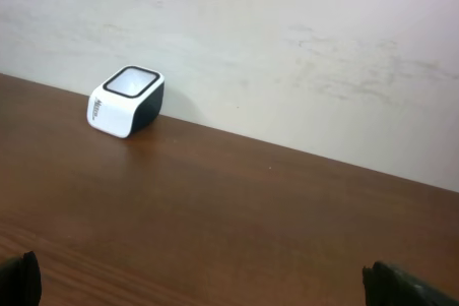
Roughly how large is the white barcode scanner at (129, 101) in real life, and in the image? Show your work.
Physical size ≈ 12.1 cm
Edge pixels: (94, 92), (159, 110)
Size in the image = √((159 − 94)² + (110 − 92)²) = 67 px
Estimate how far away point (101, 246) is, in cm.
33.5
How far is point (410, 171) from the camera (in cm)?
58.6
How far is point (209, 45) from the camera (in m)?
0.586
